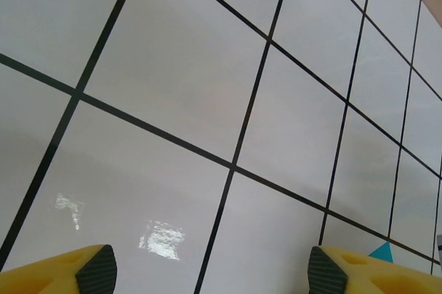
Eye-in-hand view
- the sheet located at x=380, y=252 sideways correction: Right: 16.1 centimetres
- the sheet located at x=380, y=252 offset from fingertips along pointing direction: 13.2 centimetres
